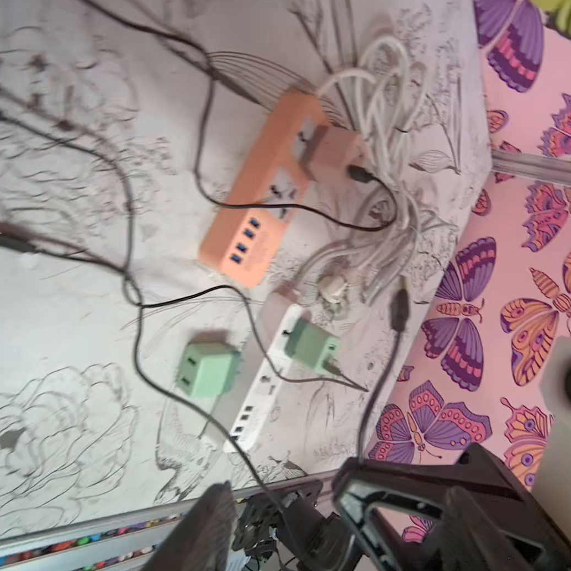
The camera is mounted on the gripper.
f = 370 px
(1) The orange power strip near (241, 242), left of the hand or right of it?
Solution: left
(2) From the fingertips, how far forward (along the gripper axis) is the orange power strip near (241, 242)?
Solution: 22.5 cm
